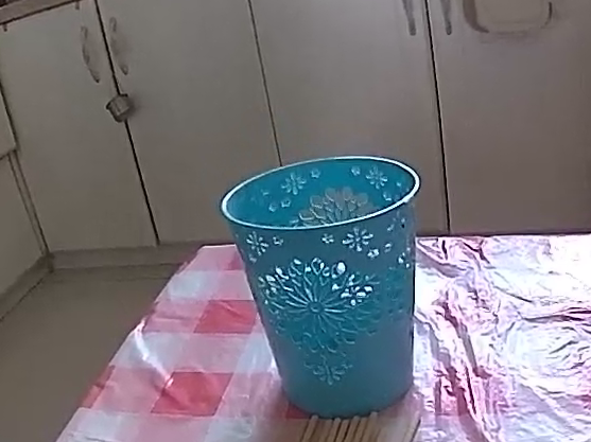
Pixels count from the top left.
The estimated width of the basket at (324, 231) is 4.2 in.
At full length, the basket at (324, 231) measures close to 7.6 in.
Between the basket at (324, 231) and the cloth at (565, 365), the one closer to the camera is the basket.
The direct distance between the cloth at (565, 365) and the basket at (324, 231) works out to 9.0 in.
